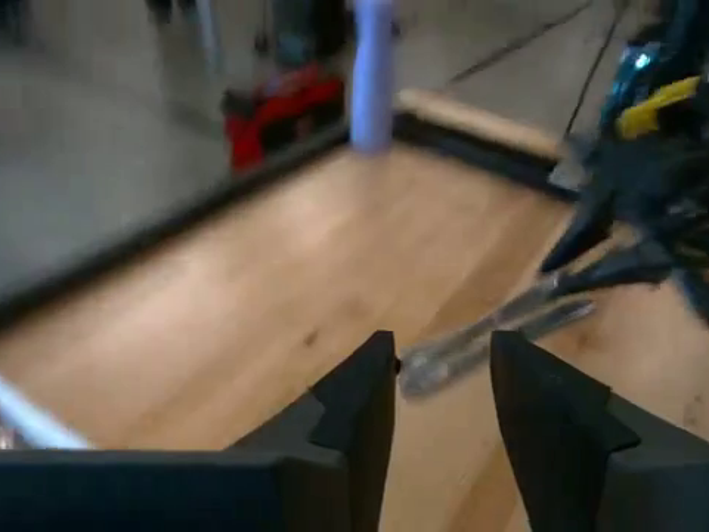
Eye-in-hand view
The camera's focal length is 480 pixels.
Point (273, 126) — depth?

About 1.892 metres from the camera.

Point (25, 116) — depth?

About 2.653 metres from the camera.

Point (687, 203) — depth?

About 0.274 metres from the camera.

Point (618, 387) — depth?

About 0.380 metres from the camera.

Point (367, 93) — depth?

About 0.633 metres from the camera.

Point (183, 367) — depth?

About 0.397 metres from the camera.

